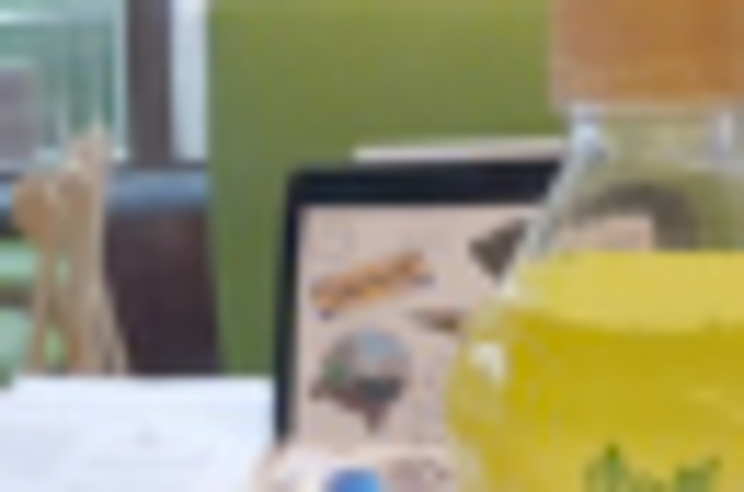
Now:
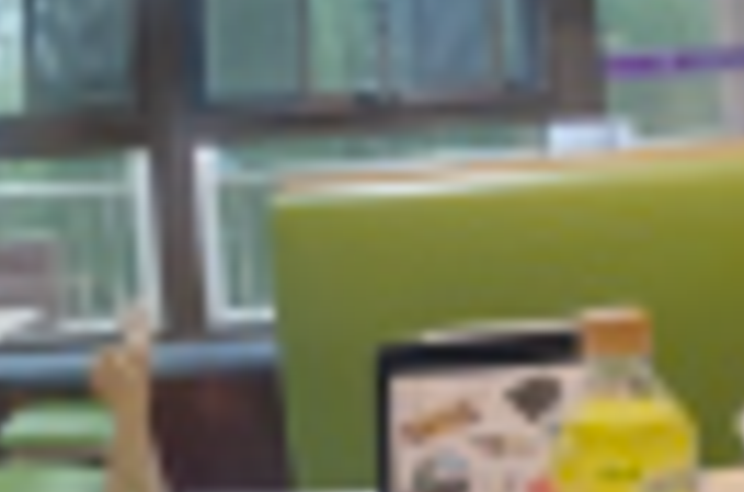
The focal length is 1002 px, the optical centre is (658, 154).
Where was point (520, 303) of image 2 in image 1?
[499, 121]
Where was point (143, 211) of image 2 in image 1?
[119, 35]
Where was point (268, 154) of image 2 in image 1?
out of view
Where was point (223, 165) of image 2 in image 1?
out of view
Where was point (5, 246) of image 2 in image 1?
out of view
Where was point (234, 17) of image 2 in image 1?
out of view
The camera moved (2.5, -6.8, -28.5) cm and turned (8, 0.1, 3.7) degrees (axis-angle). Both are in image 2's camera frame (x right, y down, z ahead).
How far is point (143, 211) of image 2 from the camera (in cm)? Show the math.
Match in image 1: (119, 35)
Lens distortion: too large to triangulate
Depth by eye: about 300.2 cm
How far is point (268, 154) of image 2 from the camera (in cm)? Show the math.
Match in image 1: out of view, so can't triangulate
Depth by eye: about 312.0 cm
